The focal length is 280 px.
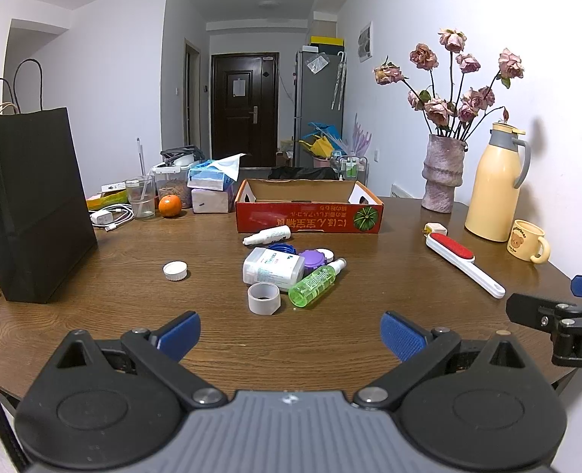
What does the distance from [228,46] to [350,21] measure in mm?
2498

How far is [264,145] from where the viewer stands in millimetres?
4869

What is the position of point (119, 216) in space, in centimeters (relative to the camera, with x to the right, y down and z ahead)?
(-49.4, -6.0, 71.1)

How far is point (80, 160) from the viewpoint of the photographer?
256.4 centimetres

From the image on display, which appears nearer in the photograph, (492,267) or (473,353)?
(473,353)

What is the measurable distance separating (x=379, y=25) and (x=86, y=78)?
3.035 m

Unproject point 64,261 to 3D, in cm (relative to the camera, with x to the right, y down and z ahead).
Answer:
(-44.1, 4.5, 42.1)

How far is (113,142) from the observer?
255.4 cm

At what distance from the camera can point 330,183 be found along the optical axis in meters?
0.824

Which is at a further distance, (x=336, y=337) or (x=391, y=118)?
(x=391, y=118)

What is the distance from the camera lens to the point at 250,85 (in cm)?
440.5

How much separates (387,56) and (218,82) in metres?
3.577

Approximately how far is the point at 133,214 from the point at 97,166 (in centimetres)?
270.4

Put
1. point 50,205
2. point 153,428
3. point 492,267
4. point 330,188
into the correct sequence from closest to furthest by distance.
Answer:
point 153,428 → point 50,205 → point 492,267 → point 330,188

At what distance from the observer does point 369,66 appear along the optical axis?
2.090 meters

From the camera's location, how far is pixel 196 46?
3382 mm

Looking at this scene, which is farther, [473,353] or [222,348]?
[222,348]

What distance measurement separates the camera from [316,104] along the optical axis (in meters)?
3.061

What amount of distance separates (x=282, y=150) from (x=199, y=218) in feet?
14.170

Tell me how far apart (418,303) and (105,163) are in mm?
3322

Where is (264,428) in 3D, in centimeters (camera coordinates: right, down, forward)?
(-0.5, 3.9, 4.8)

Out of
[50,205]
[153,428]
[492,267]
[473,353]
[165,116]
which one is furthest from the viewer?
[165,116]

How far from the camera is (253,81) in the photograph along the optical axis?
438.3cm
